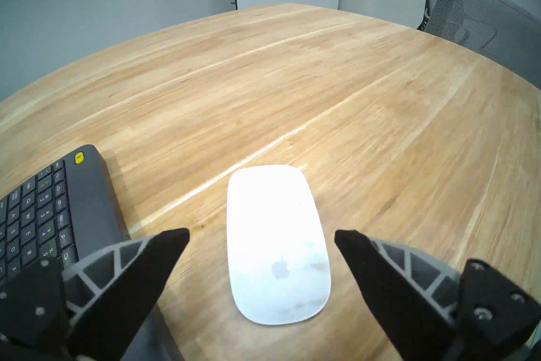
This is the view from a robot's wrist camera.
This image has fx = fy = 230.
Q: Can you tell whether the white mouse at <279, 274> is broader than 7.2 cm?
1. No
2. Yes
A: 1. No
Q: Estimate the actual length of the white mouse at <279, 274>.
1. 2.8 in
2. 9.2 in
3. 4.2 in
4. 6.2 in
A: 3. 4.2 in
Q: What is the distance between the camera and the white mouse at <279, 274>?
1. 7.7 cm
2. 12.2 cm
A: 2. 12.2 cm
